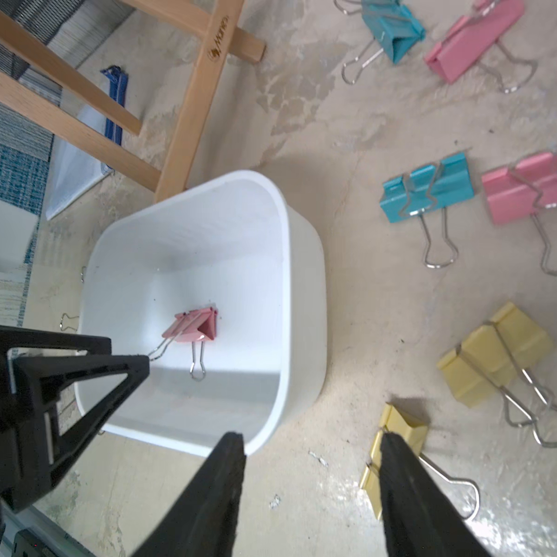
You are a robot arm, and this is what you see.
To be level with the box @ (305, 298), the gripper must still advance 10 cm.
